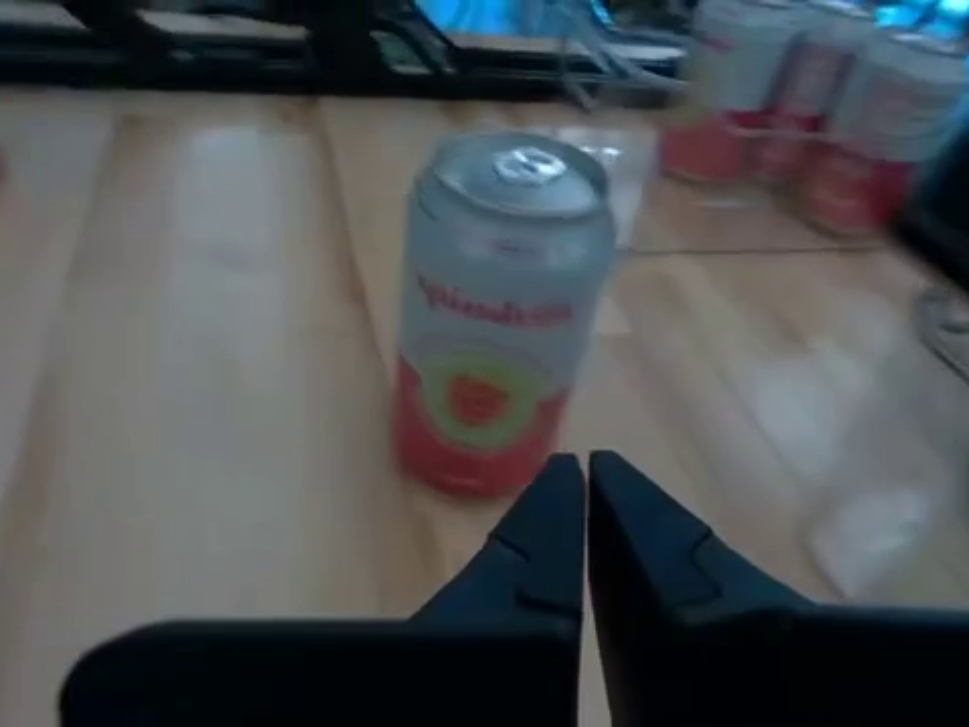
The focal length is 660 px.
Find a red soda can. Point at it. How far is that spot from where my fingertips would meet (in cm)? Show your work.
Where the fingertips would meet: pixel (569, 480), depth ≈ 10.9 cm
Red soda can: pixel (737, 63), depth ≈ 42.3 cm
Forward = object depth − fingertip depth = 42.3 − 10.9 = 31.4 cm
Right of the fingertips ≈ 13.9 cm
Down from the fingertips ≈ -21.5 cm
Straight-line distance = √(forward² + right² + down²) = √(31.4² + 13.9² + (-21.5)²) = 40.5 cm
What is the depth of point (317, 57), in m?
0.512
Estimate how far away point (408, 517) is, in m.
0.244
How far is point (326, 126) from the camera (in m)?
0.479
